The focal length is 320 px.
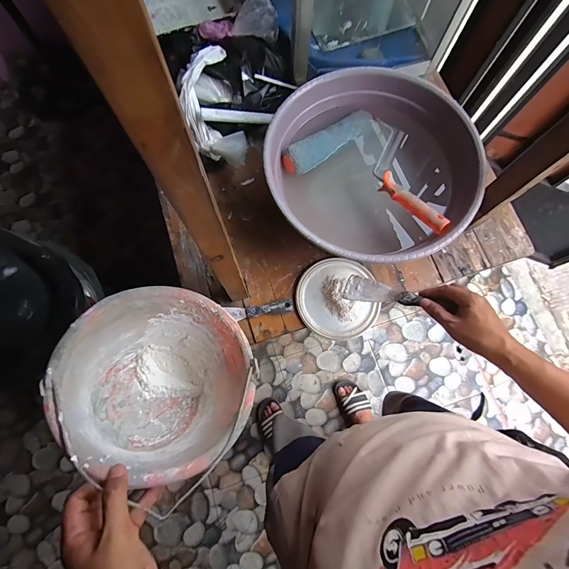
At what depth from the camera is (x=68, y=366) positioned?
37.5 cm

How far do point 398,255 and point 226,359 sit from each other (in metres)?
0.350

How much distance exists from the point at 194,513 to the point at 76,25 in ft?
4.986

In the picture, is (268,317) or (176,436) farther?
(268,317)

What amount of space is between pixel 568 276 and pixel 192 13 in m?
1.934

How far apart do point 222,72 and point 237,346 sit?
2.170 feet

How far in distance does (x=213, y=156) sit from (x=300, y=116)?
229mm

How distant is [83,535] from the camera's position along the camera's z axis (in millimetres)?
293

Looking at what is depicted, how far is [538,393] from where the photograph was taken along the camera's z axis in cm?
41.9

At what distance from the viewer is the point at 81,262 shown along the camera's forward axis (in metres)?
0.742

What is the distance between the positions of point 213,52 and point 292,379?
1.141 m

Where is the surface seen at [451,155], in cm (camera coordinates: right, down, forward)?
(36.0, -27.7, 70.4)

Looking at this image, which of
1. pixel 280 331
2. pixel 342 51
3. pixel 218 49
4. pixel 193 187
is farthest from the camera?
pixel 342 51

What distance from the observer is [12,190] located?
1.573 metres

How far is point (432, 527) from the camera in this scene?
25.8cm

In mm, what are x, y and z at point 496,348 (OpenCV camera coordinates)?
(285, 87, 437)

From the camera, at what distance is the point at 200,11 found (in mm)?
927

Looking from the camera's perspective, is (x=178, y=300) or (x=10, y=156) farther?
(x=10, y=156)

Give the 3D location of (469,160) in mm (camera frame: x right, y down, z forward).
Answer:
(371, -248, 656)

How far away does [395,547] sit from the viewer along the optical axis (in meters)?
0.254

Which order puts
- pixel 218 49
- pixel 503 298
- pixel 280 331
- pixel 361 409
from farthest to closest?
pixel 503 298 > pixel 361 409 > pixel 218 49 > pixel 280 331

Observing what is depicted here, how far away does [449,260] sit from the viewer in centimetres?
74.4
